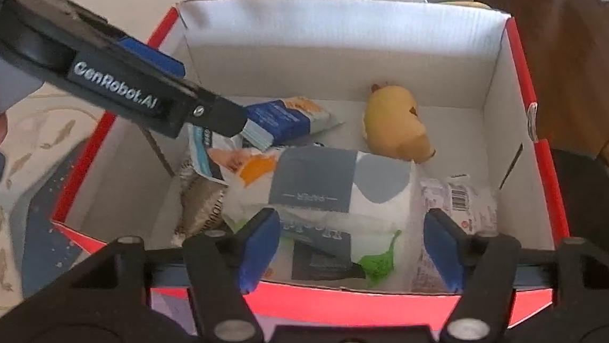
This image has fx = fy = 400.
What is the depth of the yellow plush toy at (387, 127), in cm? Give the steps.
True size ≈ 4.3 cm
Opposite edges: (365, 136), (418, 116)
Size in the image = √((418 - 365)² + (136 - 116)²) = 57 px
Depth = focal length × true size / size in the image = 400 × 4.3 / 57 = 30.2 cm
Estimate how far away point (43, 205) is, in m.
0.294
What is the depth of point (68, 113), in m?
0.370
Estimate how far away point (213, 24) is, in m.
0.312
